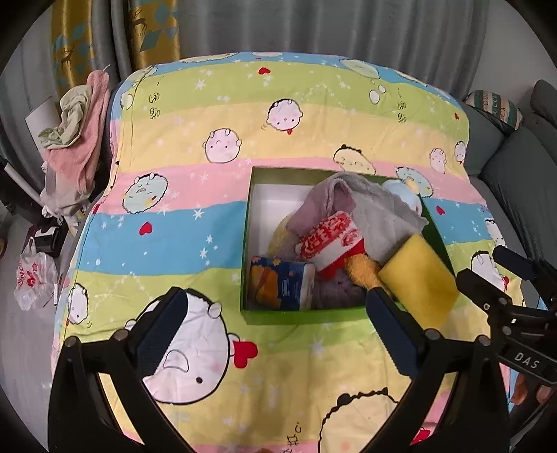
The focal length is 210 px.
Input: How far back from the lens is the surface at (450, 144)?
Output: It's roughly 45.2 cm from the lens.
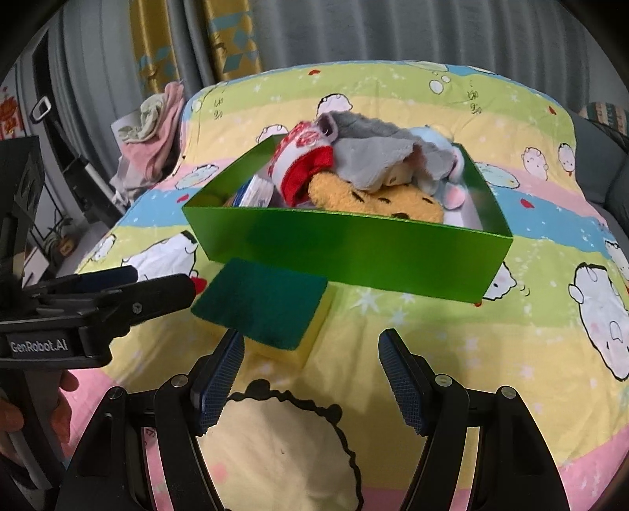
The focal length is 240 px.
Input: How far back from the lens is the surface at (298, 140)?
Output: It's roughly 18.0 cm from the lens.
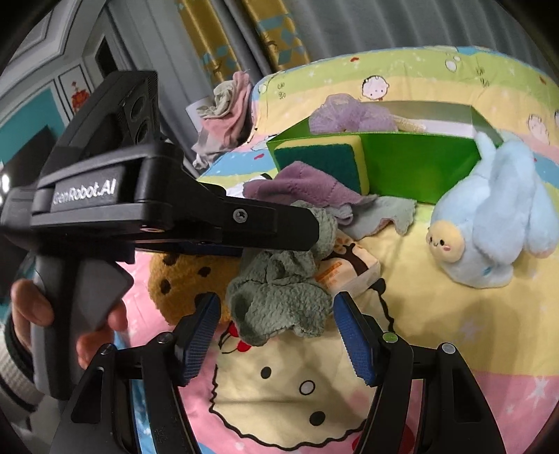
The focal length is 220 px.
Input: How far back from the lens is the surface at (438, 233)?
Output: It's roughly 10.1 cm from the lens.
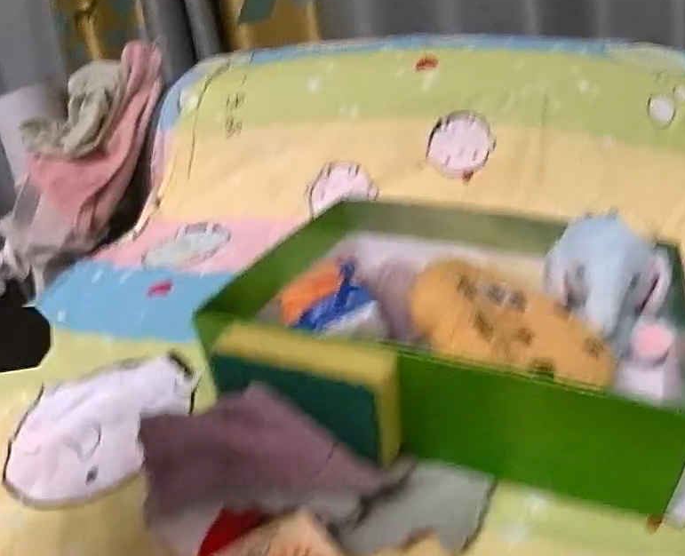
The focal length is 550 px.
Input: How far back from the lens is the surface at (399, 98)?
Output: It's roughly 59.6 cm from the lens.
